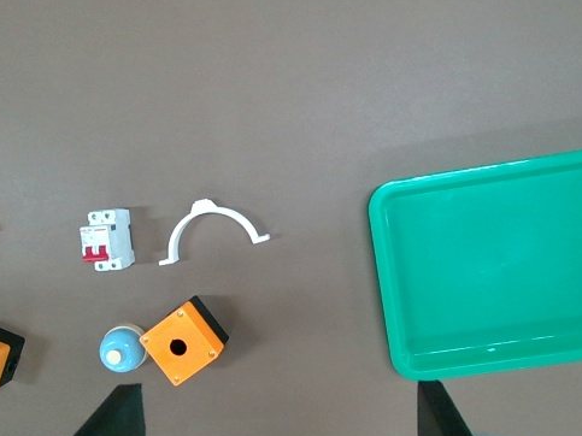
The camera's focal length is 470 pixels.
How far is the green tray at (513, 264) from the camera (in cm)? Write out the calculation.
Physical span ≈ 26.4 cm
Opposite edges: (500, 164), (529, 366)
Apparent span = √((529 - 500)² + (366 - 164)²) = 204 px
Distance = focal length · physical span / apparent span = 470 · 26.4 / 204 = 60.8 cm
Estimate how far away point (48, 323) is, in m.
0.663
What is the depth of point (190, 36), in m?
0.606
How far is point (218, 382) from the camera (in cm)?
65.6
